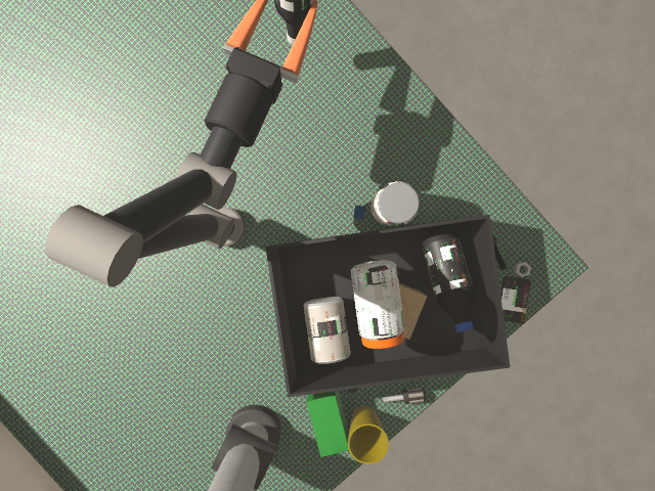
Q1. Tell me: the jar at (x=378, y=304) or the card at (x=515, y=299), which is nearer the camera?
A1. jar

Q2. How far from the surface at (x=79, y=35) is the screwdriver at (x=408, y=396), in cm? Digits only.
A2. 93.8

Q3. Quick check: how far is the surface at (x=386, y=196) from the jar at (x=378, y=304), in cm? Digits only.
A3. 17.5

Q4. How far from the camera would you say the screwdriver at (x=408, y=396) is, in cm? Digits only.
A4. 91.0

Q5. depth check: the surface at (x=182, y=186) vs the surface at (x=471, y=363), which is farther
A5. surface at (x=471, y=363)

Q6. how far away is the surface at (x=556, y=486) from the camera in this shot
(in cm) Digits only.
A6. 156.2

Q7. The card at (x=515, y=299) to the surface at (x=556, y=486), how far, in cm? Digits only.
A7. 100.6

